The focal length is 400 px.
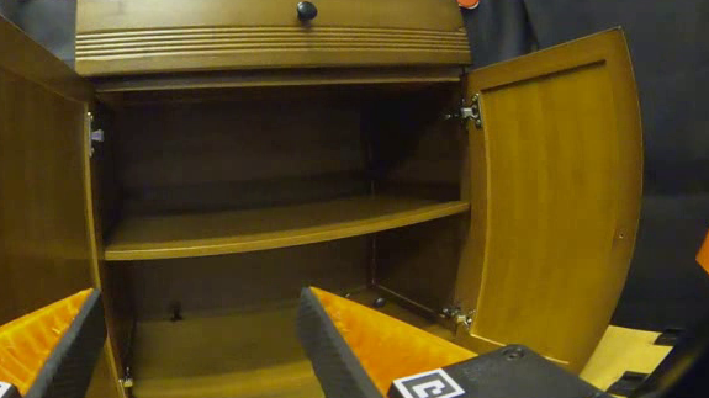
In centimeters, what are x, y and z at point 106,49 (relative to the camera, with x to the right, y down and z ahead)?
(-20.9, -14.5, 26.6)

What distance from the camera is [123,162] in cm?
59.4

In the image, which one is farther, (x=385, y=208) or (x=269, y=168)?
(x=269, y=168)

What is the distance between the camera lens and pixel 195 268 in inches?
27.69

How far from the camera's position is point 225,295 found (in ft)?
2.419

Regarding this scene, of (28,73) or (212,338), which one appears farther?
(212,338)

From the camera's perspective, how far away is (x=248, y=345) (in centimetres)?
62.1

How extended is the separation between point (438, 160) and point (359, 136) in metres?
0.208

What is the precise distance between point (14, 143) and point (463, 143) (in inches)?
21.19

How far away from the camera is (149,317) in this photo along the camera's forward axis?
0.683m

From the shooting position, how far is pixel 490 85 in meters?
0.481

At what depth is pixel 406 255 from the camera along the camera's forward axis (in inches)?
29.52

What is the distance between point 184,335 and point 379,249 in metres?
0.427

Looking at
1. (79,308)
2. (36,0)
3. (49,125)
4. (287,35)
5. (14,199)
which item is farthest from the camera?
(36,0)

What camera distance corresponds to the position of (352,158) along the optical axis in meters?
0.774

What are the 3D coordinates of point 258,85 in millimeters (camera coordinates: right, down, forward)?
(-87, -120, 345)

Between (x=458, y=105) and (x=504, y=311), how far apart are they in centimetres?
33.5

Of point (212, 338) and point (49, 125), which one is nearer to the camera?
point (49, 125)

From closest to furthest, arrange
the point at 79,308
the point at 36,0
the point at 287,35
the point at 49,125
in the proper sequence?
the point at 79,308 < the point at 49,125 < the point at 287,35 < the point at 36,0

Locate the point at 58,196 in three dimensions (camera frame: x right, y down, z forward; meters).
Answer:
(-0.218, 0.008, 0.237)

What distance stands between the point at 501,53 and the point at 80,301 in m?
1.169

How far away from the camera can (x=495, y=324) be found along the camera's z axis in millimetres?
539

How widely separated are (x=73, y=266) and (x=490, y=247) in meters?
0.502
